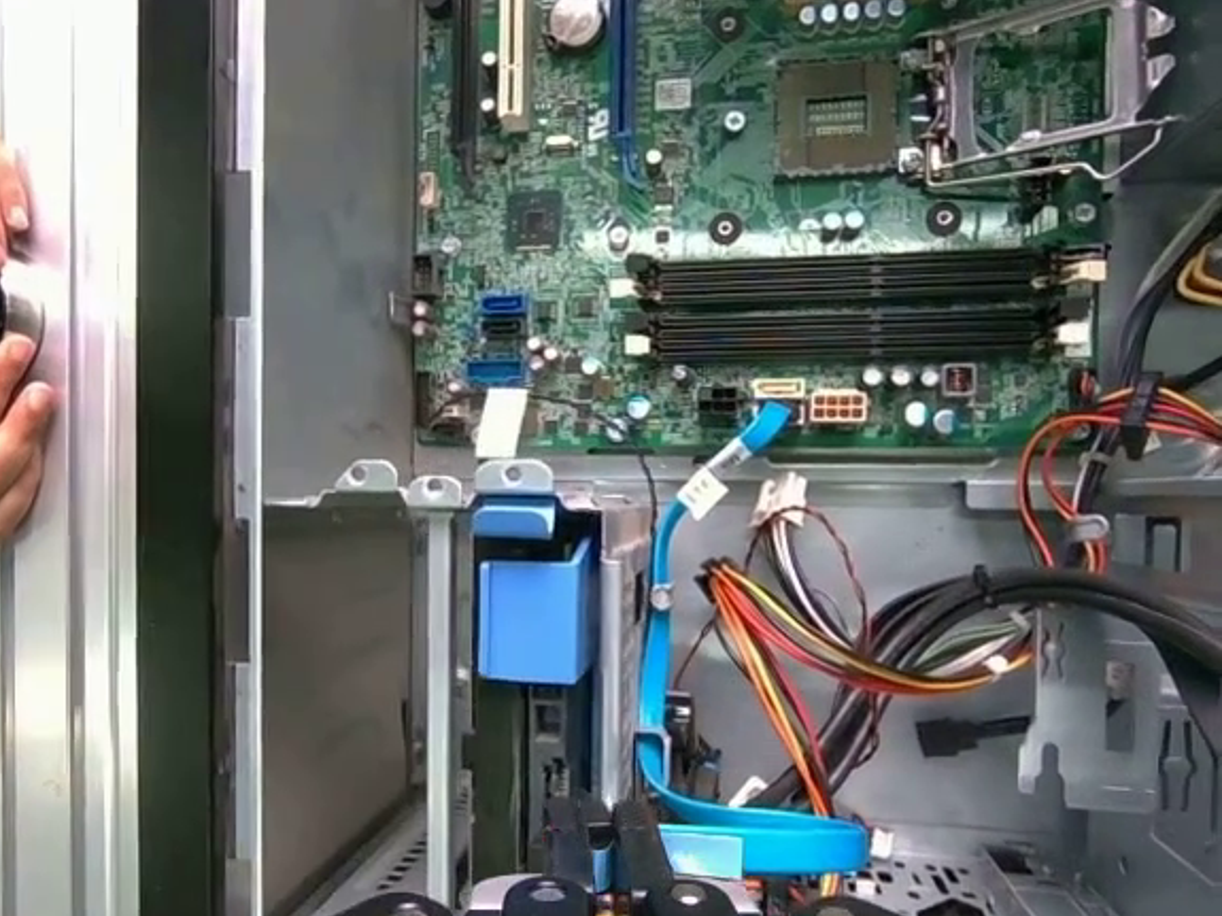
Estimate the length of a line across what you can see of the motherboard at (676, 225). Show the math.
Real span ~ 24.4 cm
Opposite edges: (417, 225), (1104, 225)
Span in pixels = 1104 - 417 = 687 px
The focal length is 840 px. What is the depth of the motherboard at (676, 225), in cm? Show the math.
Distance = focal length * real span / span in pixels = 840 * 24.4 / 687 = 29.8 cm
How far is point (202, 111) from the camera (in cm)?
17.8
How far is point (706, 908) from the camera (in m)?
0.106
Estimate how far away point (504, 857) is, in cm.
18.8
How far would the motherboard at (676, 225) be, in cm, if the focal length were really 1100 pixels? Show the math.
Distance = focal length * real span / span in pixels = 1100 * 24.4 / 687 = 39.1 cm
